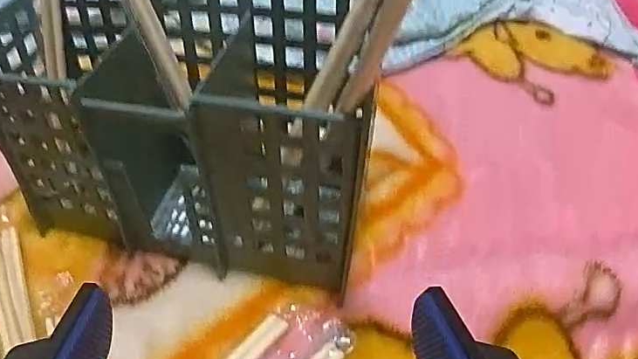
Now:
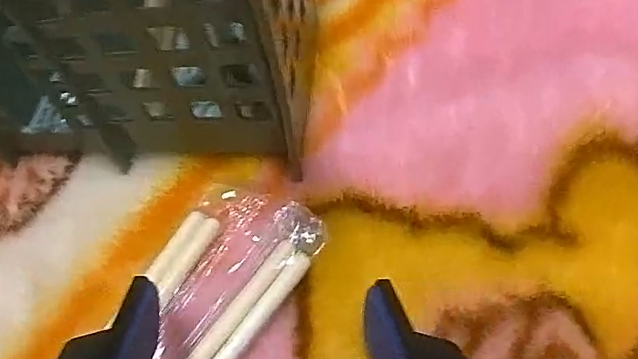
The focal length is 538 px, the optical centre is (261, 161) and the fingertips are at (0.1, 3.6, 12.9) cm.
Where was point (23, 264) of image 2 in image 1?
[137, 328]
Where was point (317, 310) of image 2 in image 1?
out of view
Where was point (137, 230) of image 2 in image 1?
[228, 319]
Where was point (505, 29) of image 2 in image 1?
[488, 226]
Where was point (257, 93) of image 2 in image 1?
[333, 250]
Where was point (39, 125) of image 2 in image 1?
[165, 234]
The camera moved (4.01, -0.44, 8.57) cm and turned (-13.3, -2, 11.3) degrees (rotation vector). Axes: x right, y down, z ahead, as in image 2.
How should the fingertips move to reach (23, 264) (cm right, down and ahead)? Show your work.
Same point in image 1: (137, 328)
Lens distortion: too large to triangulate
Estimated depth ≈ 16.2 cm
Right of the camera ≈ -7.8 cm
Down from the camera ≈ 3.4 cm
From the fingertips = (right, down, depth) - fingertips = (-7.8, 3.4, 16.2) - (0.1, 3.6, 12.9) = (-7.9, -0.2, 3.3) cm
Would the fingertips close on that exact spot? no
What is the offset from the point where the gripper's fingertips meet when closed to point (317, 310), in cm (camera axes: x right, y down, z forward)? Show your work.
Same point in image 1: out of view, so can't triangulate
Estimated depth ≈ 13.5 cm
Right of the camera ≈ 1.4 cm
Down from the camera ≈ 3.9 cm
From the fingertips = (right, down, depth) - fingertips = (1.4, 3.9, 13.5) - (0.1, 3.6, 12.9) = (1.3, 0.3, 0.6) cm
Would the fingertips close on that exact spot? maybe
